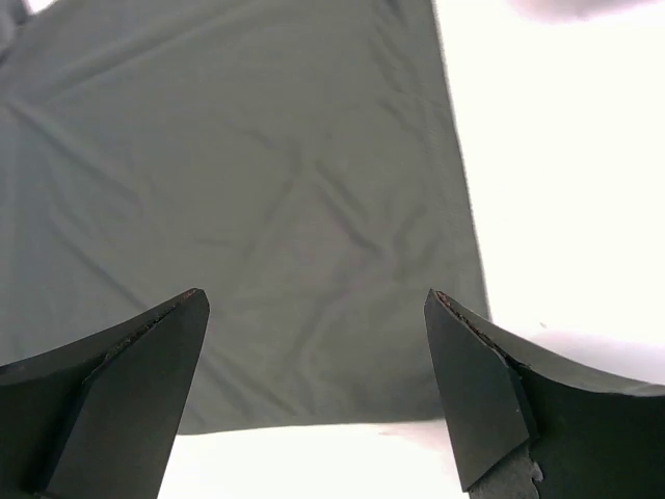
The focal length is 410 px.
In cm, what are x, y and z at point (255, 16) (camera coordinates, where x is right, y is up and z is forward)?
(-6.2, 19.1, 32.2)

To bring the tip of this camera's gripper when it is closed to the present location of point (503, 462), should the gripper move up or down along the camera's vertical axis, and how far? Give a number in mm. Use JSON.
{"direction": "down", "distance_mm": 27}

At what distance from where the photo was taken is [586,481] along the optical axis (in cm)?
6.2

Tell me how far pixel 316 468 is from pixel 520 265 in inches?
7.77

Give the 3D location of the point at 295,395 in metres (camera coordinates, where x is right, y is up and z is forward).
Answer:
(-0.027, -0.102, 0.297)

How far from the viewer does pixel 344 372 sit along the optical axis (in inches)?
11.17

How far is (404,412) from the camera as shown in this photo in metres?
0.267

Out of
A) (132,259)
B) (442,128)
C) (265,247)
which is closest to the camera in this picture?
(442,128)

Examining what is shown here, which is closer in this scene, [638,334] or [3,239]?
[638,334]

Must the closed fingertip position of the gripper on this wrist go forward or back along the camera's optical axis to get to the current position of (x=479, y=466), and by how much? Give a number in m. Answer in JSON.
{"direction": "back", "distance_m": 0.052}

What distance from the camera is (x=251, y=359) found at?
31.2 centimetres

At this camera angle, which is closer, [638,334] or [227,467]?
[638,334]

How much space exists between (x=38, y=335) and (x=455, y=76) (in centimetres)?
45.1

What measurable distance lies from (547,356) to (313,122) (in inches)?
9.85

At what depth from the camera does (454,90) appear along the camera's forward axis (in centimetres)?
26.1

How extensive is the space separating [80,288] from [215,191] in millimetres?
179

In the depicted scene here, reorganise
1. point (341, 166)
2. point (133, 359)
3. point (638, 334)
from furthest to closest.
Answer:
point (341, 166) → point (638, 334) → point (133, 359)

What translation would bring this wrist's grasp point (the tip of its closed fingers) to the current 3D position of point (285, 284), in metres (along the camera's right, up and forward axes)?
(-0.029, -0.005, 0.154)

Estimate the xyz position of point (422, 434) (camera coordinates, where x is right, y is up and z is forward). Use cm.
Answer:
(5.8, -11.6, 26.2)

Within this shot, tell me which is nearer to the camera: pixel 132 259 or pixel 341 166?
pixel 341 166

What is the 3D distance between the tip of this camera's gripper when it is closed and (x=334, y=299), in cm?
14.0

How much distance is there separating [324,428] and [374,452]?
3.8 cm

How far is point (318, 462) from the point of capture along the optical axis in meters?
0.289

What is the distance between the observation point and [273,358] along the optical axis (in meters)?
0.305

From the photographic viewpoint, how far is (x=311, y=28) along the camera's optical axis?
0.302 m

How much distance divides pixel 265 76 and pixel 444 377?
0.897 feet

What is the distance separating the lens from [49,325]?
403 mm
